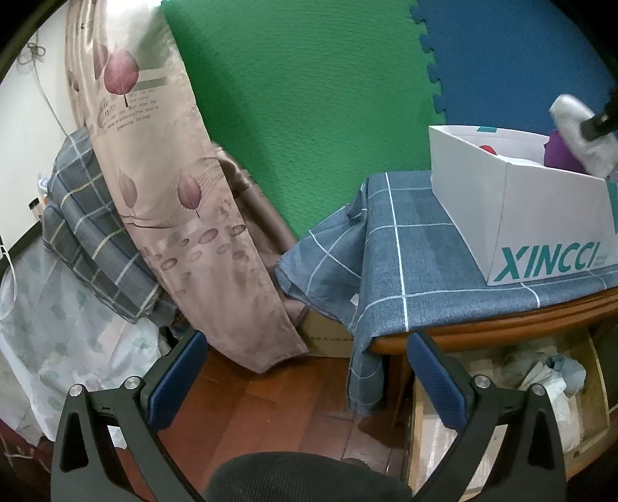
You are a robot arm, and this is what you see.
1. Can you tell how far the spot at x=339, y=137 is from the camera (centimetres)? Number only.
51
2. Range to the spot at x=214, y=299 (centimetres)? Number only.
55
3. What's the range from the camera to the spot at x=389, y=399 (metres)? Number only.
0.36
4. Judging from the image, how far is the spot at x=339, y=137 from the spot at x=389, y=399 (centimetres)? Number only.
57
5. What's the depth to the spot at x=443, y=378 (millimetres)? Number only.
68
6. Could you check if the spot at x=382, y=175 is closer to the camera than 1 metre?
yes
